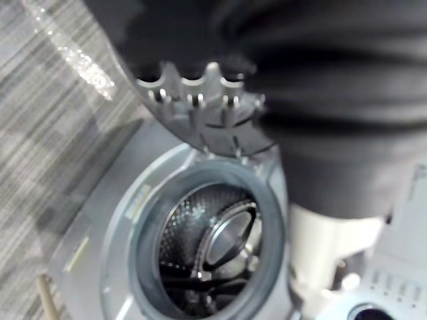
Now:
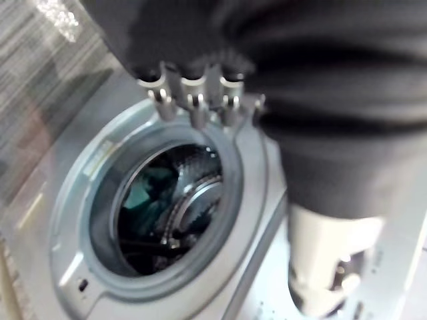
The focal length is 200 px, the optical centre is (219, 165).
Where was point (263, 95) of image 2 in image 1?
on the gripper
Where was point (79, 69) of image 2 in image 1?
[115, 122]
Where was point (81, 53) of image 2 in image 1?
[117, 108]
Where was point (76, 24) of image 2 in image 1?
[112, 84]
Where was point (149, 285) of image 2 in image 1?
out of view
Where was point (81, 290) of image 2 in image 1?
out of view
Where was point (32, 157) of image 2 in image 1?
[75, 202]
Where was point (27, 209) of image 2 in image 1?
[75, 253]
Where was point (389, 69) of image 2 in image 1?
on the gripper
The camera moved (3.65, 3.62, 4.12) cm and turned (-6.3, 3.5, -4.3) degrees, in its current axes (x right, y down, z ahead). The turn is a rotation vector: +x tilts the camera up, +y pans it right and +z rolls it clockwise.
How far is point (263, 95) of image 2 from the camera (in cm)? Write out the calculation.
In image 1: it moves with the camera, so can't triangulate
Depth ≈ 5.9 cm
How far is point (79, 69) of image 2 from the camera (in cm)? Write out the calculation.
In image 1: (115, 122)
Lens distortion: small
Without the rotation = (115, 122) rotated by (6.3, -3.5, 4.3) degrees = (100, 88)
Parallax in x = 100 − 79 = 21 px
Pixels from centre = 100 − 219 = -119 px
Depth = (focal length × move right − pixels from centre × move ahead) ÷ parallax = (200 × 3.65 − (-119) × 4.12) ÷ 21 = (730 − (-490.28)) ÷ 21 = 1220.28 ÷ 21 = 58.1 cm
